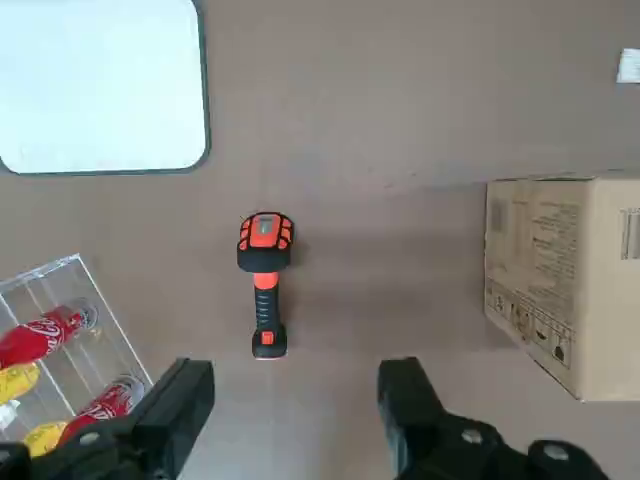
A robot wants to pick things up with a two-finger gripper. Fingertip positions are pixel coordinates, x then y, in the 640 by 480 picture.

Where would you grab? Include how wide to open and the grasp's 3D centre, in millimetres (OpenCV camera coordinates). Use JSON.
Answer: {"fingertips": [[234, 248], [294, 245]], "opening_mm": 79, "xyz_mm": [-76, 4, 508]}

